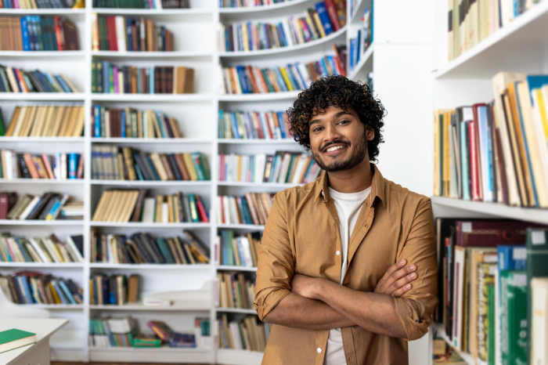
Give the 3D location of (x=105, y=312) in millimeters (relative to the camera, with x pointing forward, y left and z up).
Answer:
(3197, 1481, -1144)

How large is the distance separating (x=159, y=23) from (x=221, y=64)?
2.43 feet

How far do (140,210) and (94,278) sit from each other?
68 centimetres

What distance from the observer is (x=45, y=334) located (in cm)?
173

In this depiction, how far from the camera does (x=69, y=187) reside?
3.25 meters

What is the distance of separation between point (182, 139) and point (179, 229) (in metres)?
0.81

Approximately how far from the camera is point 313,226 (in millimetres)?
1297

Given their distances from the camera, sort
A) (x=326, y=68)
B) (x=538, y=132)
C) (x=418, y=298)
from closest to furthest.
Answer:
1. (x=538, y=132)
2. (x=418, y=298)
3. (x=326, y=68)

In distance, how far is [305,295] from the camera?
1.20 metres

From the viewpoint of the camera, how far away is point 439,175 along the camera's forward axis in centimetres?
112

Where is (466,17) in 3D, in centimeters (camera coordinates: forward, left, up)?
(100, -53, 45)

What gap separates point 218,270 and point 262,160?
983mm

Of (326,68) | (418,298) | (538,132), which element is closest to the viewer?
(538,132)

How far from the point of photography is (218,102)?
301 cm

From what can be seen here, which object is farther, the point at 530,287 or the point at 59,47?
the point at 59,47

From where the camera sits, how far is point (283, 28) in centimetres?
299

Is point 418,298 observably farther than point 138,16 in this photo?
No

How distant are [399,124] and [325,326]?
0.99 m

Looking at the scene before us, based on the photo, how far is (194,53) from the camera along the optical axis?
300 centimetres

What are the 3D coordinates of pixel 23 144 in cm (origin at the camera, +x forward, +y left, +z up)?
(327, 225, 34)

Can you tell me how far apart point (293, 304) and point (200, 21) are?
2849 mm

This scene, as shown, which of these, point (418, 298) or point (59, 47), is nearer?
point (418, 298)

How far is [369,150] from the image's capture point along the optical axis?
1.59m
